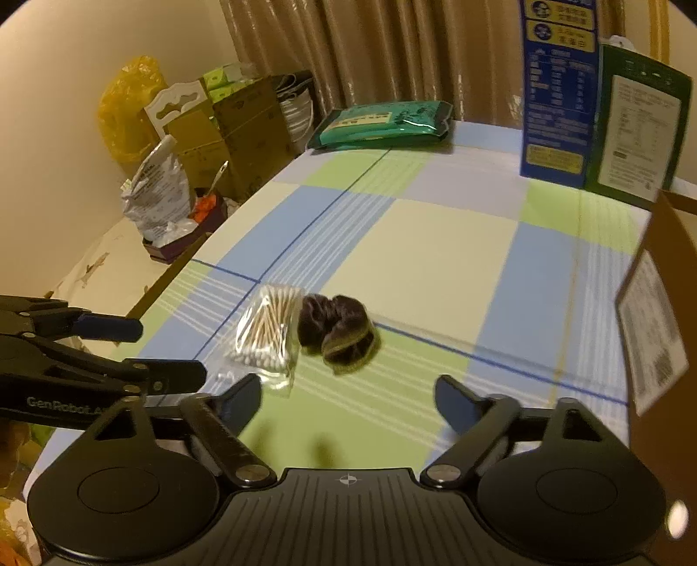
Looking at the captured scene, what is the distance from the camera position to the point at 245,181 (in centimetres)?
104.9

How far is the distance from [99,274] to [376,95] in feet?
4.601

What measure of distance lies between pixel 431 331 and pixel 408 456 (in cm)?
9.9

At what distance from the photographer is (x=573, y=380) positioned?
18.9 cm

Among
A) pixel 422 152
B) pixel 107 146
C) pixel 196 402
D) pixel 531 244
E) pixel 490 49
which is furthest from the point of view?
pixel 107 146

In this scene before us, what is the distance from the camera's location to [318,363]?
248mm

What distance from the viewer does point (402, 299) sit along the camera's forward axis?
0.271 meters

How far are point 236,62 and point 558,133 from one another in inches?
48.70

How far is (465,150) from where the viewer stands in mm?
418

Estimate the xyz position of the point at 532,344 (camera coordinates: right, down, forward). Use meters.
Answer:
(0.140, 0.032, 0.217)

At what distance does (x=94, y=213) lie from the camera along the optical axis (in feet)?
3.702

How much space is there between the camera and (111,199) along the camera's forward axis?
1.179 m

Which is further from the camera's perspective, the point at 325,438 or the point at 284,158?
the point at 284,158

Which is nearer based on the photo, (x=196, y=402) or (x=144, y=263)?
(x=196, y=402)

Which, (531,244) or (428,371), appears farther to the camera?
(531,244)

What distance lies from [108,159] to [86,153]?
121mm

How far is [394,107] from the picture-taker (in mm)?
449

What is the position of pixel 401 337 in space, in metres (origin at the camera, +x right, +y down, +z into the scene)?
(0.042, 0.027, 0.249)

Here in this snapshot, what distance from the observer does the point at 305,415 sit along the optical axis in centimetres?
22.1

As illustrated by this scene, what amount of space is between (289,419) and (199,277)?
21.3cm

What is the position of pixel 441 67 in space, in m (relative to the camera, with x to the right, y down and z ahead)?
(0.372, -0.919, 1.002)

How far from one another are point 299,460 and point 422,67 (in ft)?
4.520

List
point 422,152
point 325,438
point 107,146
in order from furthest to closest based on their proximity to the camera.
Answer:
point 107,146
point 422,152
point 325,438
